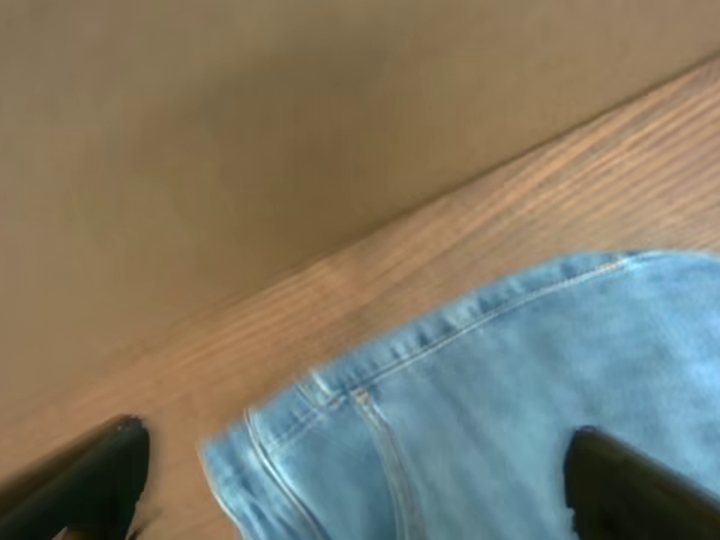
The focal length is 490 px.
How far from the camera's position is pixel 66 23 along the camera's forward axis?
15.8 cm

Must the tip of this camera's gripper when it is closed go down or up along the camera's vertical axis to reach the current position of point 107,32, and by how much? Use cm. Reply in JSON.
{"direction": "up", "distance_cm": 11.5}

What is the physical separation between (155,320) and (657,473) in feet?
1.069

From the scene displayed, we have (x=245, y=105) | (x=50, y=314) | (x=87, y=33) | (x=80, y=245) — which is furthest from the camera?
(x=50, y=314)

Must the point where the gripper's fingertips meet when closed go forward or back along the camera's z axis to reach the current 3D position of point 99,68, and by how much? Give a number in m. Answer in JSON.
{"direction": "forward", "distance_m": 0.079}

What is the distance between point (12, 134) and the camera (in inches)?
7.27

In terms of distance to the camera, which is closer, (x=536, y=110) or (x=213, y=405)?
(x=536, y=110)

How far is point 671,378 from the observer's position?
24.0 cm

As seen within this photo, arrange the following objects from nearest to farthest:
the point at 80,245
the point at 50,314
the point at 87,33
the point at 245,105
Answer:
1. the point at 87,33
2. the point at 245,105
3. the point at 80,245
4. the point at 50,314

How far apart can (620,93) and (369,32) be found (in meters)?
0.179

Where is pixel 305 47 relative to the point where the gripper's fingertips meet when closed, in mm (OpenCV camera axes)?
(-21, -123, 99)

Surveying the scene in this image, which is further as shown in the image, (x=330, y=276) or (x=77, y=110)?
(x=330, y=276)

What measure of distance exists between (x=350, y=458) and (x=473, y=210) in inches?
6.68

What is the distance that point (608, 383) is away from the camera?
25.0 cm

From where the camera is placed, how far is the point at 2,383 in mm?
344

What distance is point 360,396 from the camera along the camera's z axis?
297 millimetres

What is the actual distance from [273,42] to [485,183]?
17.3cm

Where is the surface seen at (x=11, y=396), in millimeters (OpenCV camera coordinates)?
(-264, 96, 366)

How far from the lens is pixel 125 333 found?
1.120 feet

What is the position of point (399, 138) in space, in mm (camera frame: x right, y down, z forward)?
(21, -70, 261)

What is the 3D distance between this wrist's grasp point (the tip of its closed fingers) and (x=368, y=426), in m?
0.203

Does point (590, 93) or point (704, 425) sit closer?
point (704, 425)

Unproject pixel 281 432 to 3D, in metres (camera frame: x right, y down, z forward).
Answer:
(-0.050, 0.103, 0.308)

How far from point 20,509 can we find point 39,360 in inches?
12.95

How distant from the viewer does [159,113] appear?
19.8 centimetres

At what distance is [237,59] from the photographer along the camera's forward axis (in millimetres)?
189

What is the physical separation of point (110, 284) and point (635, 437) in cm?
29.6
